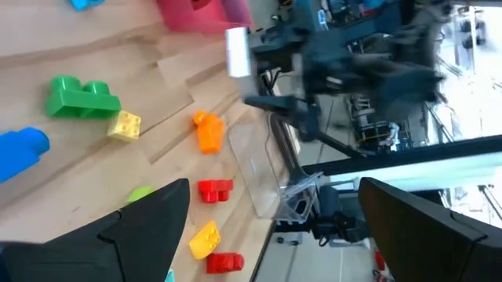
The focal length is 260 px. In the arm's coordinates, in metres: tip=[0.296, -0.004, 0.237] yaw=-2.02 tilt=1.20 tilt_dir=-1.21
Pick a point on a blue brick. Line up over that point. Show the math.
Blue brick: pixel (25, 143)
Where the gripper would land: (21, 219)
Gap right in the image ≈ -0.026 m
Gap up in the image ≈ 0.058 m
Image right, in the arm's axes = (cos(yaw), sin(yaw)) = (cos(-2.02), sin(-2.02)) = (-0.434, -0.901)
Image up, in the arm's axes = (-sin(yaw), cos(yaw)) = (0.901, -0.434)
Move = gap right × image right + gap up × image up = -0.026 × (-0.434, -0.901) + 0.058 × (0.901, -0.434) = (0.064, -0.002) m
New position = tip + move = (0.296, -0.004) + (0.064, -0.002) = (0.360, -0.006) m
Length of the move = √(0.064² + (-0.002)²) = 0.064 m
Already lined up (within 0.02 m)? 0.064 ≥ 0.02, so no
